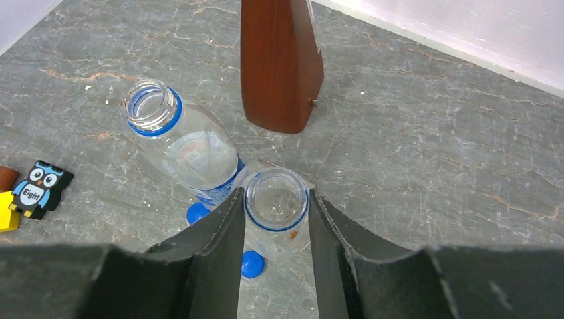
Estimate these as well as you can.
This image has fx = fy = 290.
[request] If the camera panned right, would the labelled bottle at (185, 144)'s distance from the centre of the view grow? Return JSON.
[reply] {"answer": "yes"}
[request] Considering only the labelled bottle at (185, 144) and the blue cap at (253, 260), is the blue cap at (253, 260) in the background or the foreground? Return JSON.
[reply] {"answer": "the background"}
